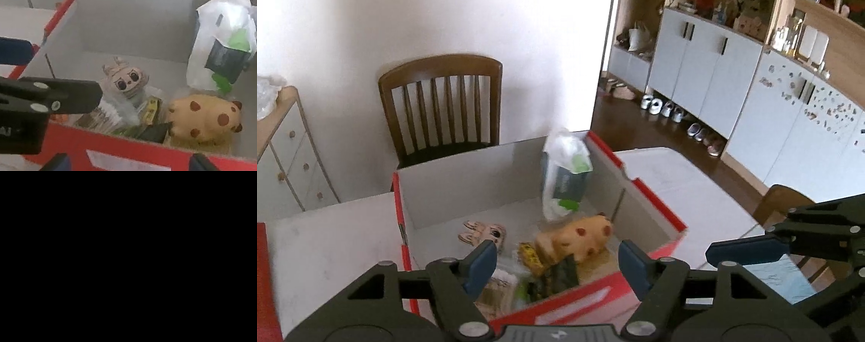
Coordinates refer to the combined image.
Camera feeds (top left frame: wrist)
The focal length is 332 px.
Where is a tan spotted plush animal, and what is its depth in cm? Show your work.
Pixel: (205, 120)
Opposite edges: (166, 118), (240, 118)
Size in the image = 240 - 166 = 74 px
True size: about 7.3 cm
Depth = focal length * true size / size in the image = 332 * 7.3 / 74 = 32.8 cm
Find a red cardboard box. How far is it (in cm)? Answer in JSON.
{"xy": [138, 167], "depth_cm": 29.3}
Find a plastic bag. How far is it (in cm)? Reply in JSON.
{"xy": [225, 46], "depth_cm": 34.6}
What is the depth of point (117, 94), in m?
0.385
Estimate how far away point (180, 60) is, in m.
0.463
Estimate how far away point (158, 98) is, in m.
0.389
